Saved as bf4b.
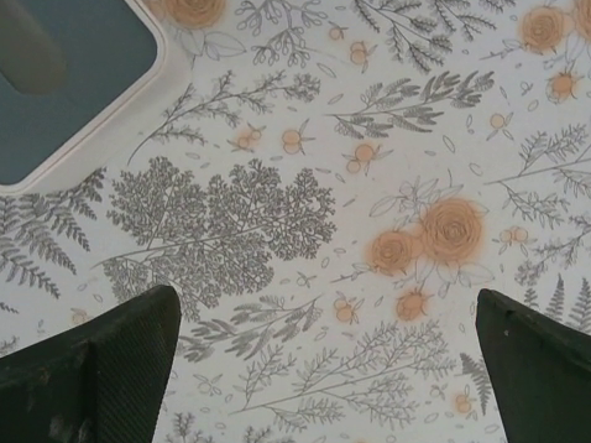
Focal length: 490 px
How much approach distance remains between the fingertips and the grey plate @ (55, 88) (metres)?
Around 0.131 metres forward.

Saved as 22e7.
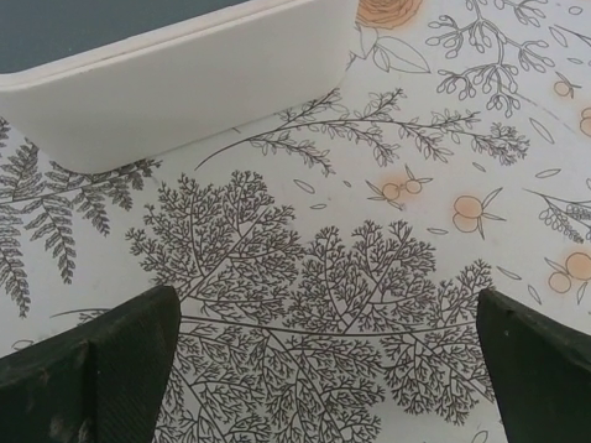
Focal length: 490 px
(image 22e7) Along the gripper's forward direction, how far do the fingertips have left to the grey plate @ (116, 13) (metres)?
Close to 0.051 metres.

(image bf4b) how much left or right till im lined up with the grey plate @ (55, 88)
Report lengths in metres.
About 0.138 metres to the left.

